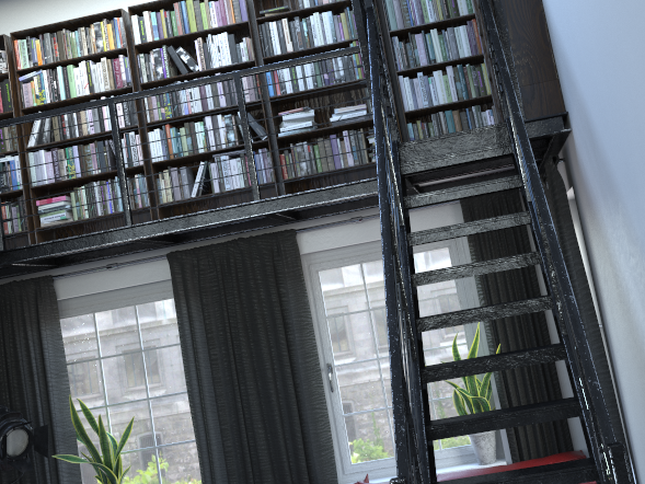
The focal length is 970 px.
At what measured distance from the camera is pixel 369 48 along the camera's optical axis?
175 inches

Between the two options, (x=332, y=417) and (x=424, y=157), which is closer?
(x=424, y=157)

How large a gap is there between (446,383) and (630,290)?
322 centimetres

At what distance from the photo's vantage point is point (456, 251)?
6.81 metres

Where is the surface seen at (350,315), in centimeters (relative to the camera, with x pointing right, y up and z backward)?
(20, -52, -695)

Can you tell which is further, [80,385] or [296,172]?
[80,385]

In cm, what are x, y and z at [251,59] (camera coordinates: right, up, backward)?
(-50, 127, -672)

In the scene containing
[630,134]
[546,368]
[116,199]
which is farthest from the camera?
[116,199]

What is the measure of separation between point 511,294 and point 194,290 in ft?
7.21

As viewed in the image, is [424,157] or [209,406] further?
[209,406]

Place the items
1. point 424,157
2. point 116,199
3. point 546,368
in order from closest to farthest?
point 424,157, point 546,368, point 116,199

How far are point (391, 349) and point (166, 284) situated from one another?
14.2 feet

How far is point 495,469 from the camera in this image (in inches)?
248

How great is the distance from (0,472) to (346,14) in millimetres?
4004

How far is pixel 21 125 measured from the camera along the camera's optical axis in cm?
706

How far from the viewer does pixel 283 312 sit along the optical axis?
681cm

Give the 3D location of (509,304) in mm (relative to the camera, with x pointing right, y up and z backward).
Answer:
(716, -239, -3723)

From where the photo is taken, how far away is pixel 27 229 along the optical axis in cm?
693

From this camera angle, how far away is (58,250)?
621 centimetres

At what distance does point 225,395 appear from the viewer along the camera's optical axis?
6.84 m

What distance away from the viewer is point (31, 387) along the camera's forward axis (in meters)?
7.05

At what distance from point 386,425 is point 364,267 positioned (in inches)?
43.1

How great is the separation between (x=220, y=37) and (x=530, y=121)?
2.91 metres
